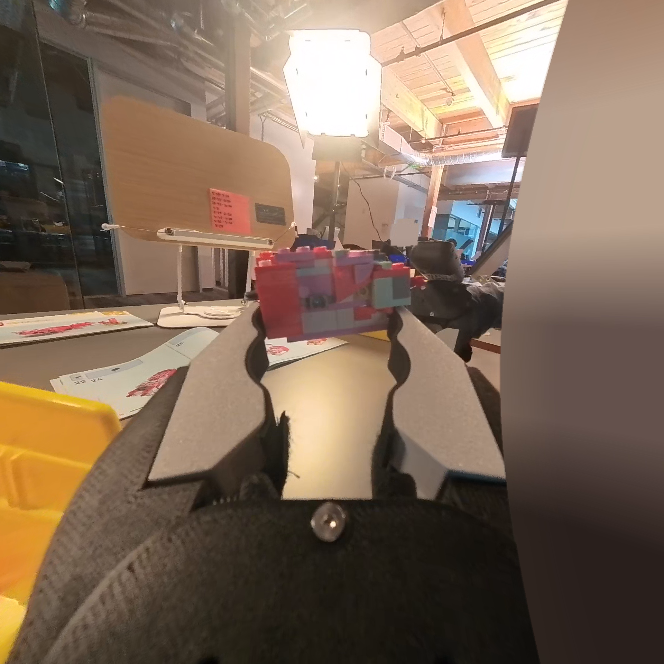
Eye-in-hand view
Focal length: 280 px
Tell me the distance from the camera to the counter located at [323, 413]. Give it in meters. Use a full sentence. The camera depth at the counter located at [323, 413] is 0.295 m.
Depth to the bright studio lamp located at [332, 82], please. Give it in meters. Use a full sentence. The estimated depth of the bright studio lamp located at [332, 82] from the camera is 0.778 m.
How far is the yellow plastic bin located at [46, 449] from me, looking through this camera? Give it in meters. Use a full sentence. The depth of the yellow plastic bin located at [46, 449] is 0.109 m.
I'm wondering how far the white stand located at [216, 239] is from the yellow plastic bin located at [46, 449]. Give it in meters. Use a full sentence. The distance of the yellow plastic bin located at [46, 449] from the white stand located at [216, 239] is about 0.485 m.
